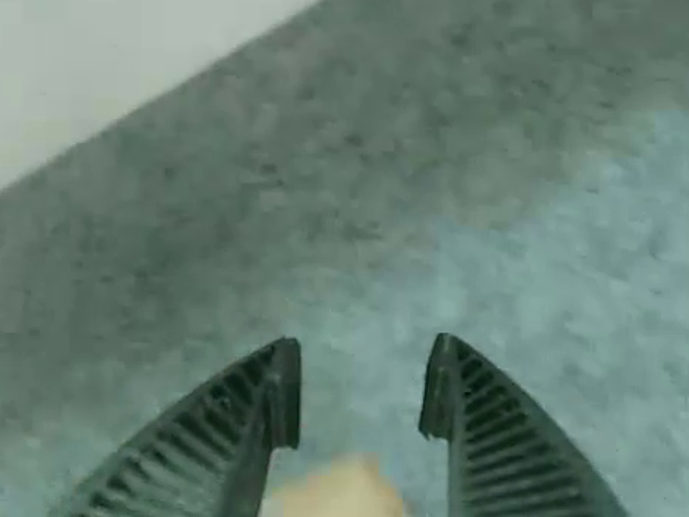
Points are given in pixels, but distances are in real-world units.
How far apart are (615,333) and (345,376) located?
0.087 metres

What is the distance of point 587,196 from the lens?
223 millimetres

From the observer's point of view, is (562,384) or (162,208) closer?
(562,384)

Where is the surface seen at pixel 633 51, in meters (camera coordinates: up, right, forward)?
(0.071, 0.099, 0.232)

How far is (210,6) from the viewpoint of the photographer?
0.920ft

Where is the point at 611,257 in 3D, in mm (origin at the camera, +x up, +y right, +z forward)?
(0, 83, 213)

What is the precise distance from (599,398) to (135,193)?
0.207m

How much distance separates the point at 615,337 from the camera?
0.671 ft

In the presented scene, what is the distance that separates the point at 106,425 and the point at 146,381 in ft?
0.077

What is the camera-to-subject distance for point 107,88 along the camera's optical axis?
11.86 inches

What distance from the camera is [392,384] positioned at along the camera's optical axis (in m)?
0.226

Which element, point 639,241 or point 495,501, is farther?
point 639,241

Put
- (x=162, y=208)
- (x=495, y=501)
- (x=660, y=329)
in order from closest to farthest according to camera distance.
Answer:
(x=495, y=501), (x=660, y=329), (x=162, y=208)

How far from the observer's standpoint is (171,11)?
277mm

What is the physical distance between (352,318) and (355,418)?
35 millimetres

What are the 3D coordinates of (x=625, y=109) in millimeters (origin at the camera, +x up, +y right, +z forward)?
(50, 94, 227)

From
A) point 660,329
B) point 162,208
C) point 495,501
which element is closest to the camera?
point 495,501

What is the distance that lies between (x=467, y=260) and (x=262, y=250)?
0.271ft

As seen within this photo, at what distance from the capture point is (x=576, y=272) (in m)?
0.215

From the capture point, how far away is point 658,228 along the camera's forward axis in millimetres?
211

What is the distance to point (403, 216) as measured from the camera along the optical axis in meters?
0.247

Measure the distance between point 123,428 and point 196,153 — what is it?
117mm
